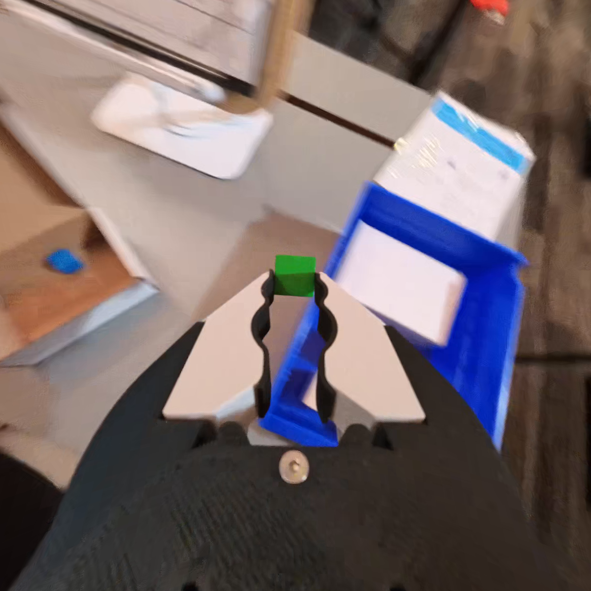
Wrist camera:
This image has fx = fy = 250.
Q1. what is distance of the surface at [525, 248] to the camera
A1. 135.9 centimetres

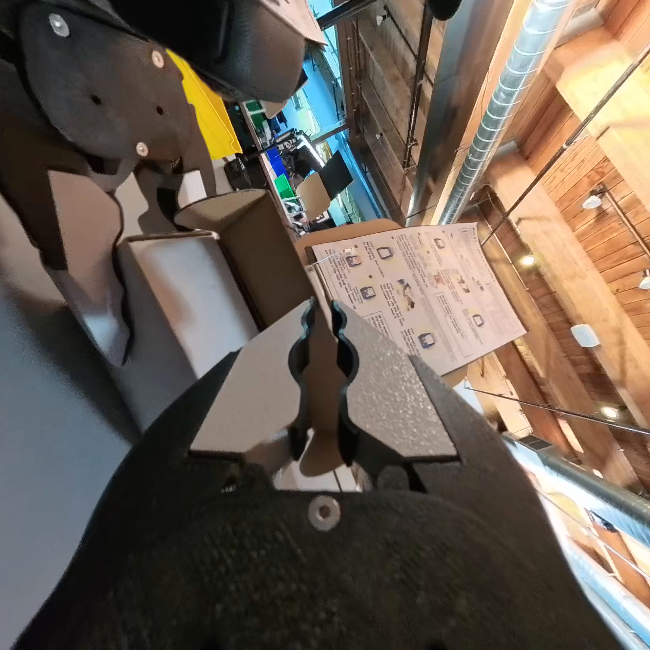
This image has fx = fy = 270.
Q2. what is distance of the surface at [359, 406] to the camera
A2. 7.6 centimetres

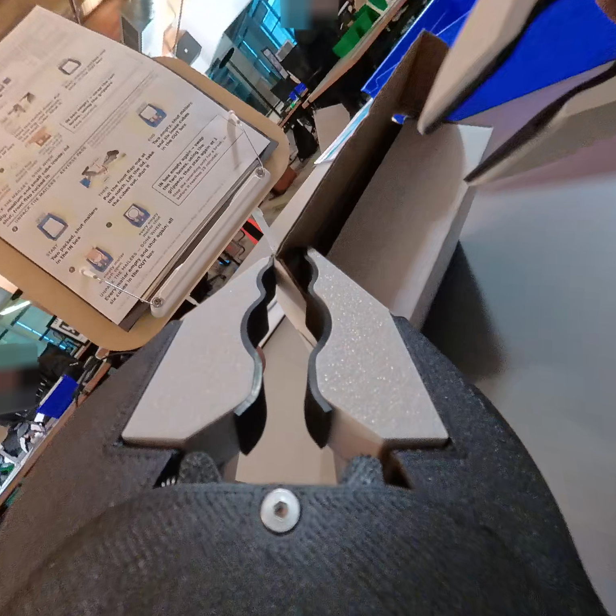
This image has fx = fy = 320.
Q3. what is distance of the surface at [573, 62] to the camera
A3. 28.9 centimetres

